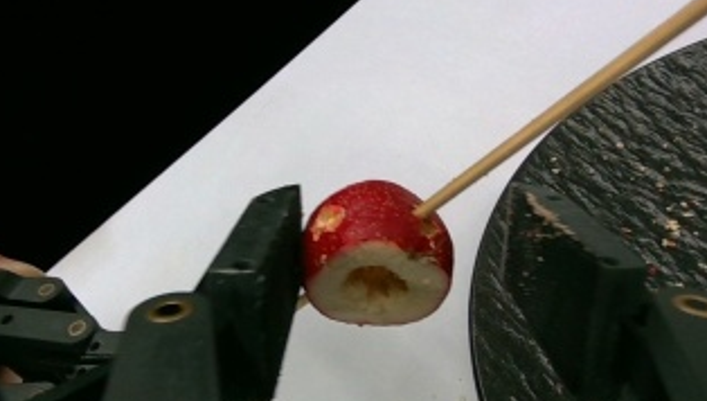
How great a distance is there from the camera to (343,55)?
402mm

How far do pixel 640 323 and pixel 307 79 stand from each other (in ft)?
1.199

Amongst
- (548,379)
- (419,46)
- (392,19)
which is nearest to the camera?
(548,379)

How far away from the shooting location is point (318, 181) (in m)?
0.297

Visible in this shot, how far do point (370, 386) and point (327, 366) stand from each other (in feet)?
0.079

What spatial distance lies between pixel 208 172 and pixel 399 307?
32.1 centimetres

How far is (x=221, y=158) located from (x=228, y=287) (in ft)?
1.094

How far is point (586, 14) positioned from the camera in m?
0.268

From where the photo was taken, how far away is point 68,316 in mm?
162

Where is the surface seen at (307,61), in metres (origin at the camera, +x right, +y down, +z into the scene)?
(-0.040, -0.122, 0.432)

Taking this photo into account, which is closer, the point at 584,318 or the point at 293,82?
the point at 584,318

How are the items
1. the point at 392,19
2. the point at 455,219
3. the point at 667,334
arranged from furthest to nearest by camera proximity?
the point at 392,19, the point at 455,219, the point at 667,334

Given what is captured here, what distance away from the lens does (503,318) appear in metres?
0.153

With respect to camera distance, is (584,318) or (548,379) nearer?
(584,318)

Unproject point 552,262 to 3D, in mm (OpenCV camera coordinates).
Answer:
(33, 10, 81)

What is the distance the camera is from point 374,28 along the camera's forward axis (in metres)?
0.405

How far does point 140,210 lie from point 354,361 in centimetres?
27.2

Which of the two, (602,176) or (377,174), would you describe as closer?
(602,176)

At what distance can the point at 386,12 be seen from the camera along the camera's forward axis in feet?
1.364

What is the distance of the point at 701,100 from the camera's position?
0.169 meters

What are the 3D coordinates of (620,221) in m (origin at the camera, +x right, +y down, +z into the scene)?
(0.090, 0.007, 0.162)

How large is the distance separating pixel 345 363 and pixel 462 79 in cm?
17.8

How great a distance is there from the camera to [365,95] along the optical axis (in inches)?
13.27
